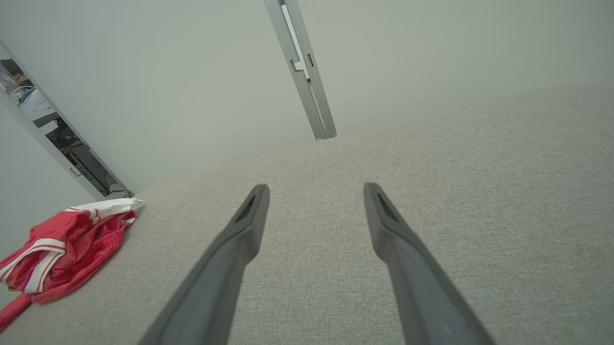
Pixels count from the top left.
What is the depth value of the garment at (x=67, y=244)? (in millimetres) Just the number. 348
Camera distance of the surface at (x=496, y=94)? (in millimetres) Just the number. 649
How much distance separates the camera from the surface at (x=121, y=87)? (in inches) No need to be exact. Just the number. 33
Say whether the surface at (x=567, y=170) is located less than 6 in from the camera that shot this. No
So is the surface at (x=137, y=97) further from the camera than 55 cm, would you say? Yes
